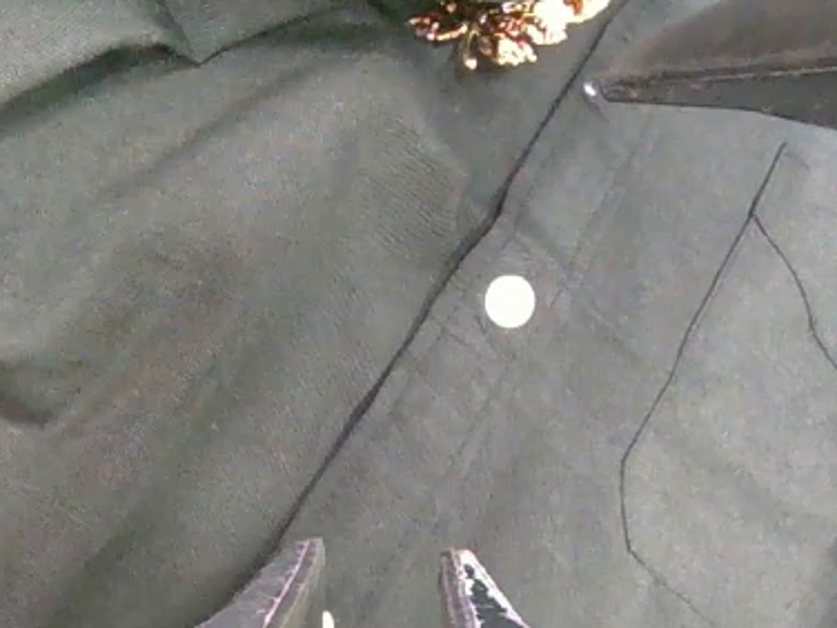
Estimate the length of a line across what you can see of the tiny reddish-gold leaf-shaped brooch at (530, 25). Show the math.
Actual size ≈ 4.1 cm
Edges: (431, 41), (598, 15)
Size in the image = sqrt((598 - 431)^2 + (41 - 15)^2) = 169 px
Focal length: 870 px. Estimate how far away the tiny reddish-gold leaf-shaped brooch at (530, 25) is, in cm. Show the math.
Depth = focal length * actual size / size in the image = 870 * 4.1 / 169 = 21.1 cm
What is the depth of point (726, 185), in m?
0.238
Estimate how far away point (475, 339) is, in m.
0.200
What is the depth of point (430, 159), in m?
0.196
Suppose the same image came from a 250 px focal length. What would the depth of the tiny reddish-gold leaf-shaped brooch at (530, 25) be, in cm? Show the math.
Depth = focal length * actual size / size in the image = 250 * 4.1 / 169 = 6.1 cm
